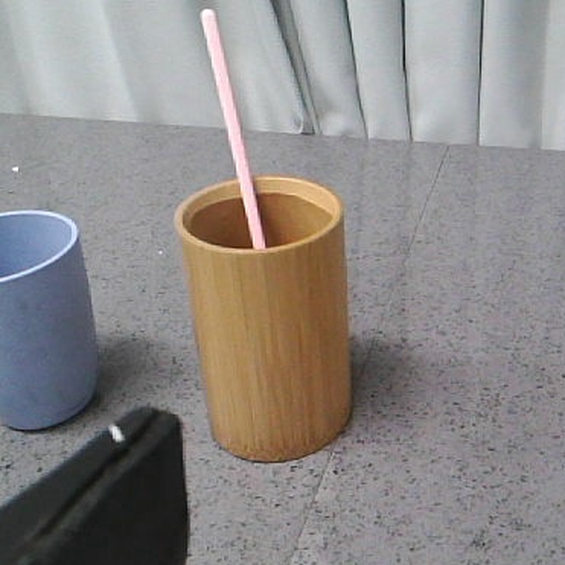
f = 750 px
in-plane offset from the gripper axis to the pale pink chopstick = left by 3.9 inches, up by 1.7 inches
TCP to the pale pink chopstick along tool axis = 11.8 inches
